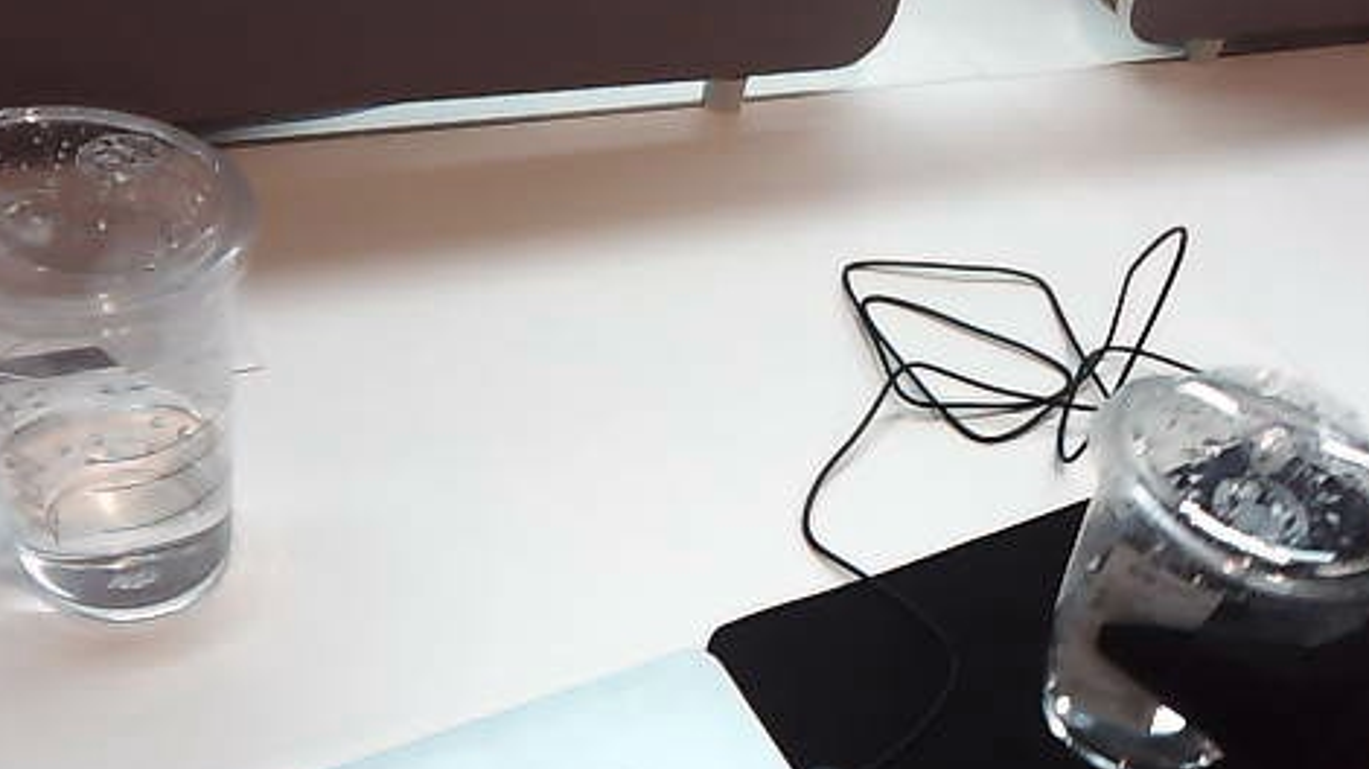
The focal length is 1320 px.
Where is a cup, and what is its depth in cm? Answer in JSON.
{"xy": [65, 240], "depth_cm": 35.5}
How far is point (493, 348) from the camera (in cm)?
58.3
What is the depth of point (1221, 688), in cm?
37.8
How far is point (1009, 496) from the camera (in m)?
0.59
